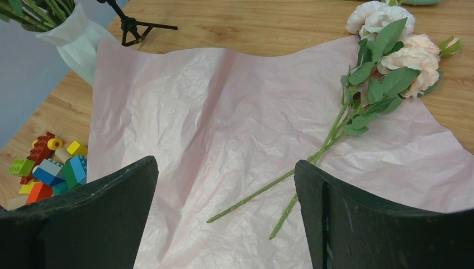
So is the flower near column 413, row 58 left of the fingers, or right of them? Right.
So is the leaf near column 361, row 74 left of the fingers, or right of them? Right.
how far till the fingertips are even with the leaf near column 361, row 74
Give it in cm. ~20.9 cm.
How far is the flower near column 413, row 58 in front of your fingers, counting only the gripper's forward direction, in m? ~0.208 m.
